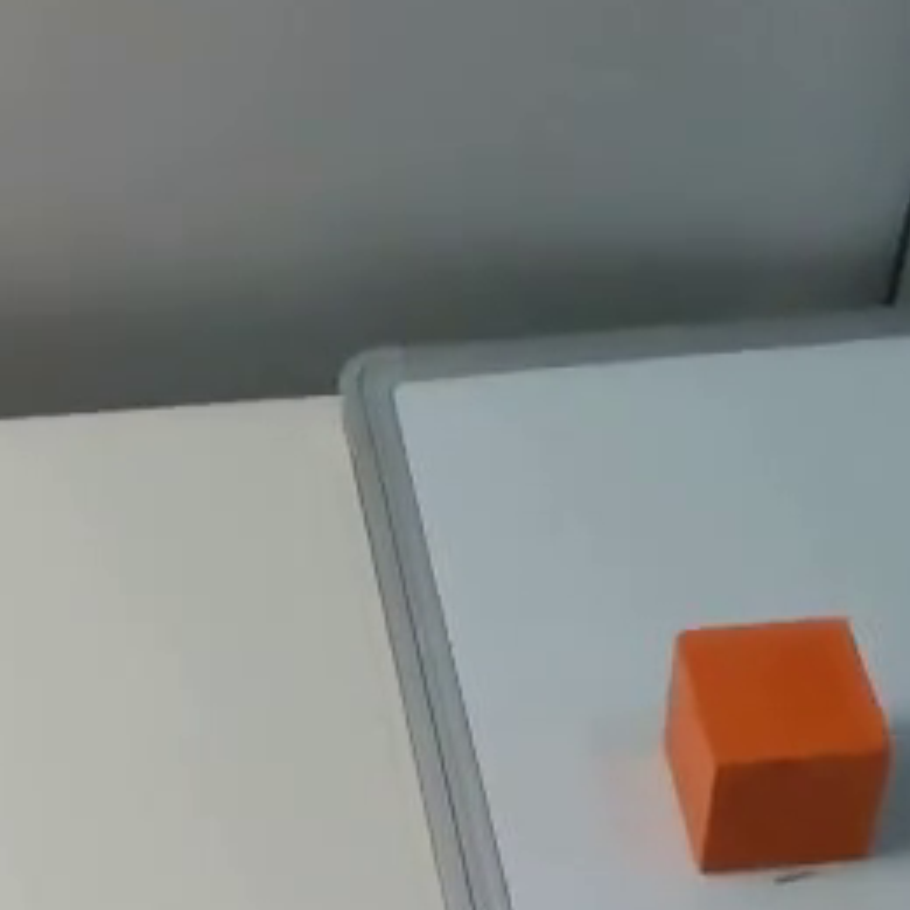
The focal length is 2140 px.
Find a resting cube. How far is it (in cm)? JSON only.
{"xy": [775, 733], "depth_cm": 57.7}
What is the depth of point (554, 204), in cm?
76.4
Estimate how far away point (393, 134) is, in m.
0.736
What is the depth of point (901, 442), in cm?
73.6
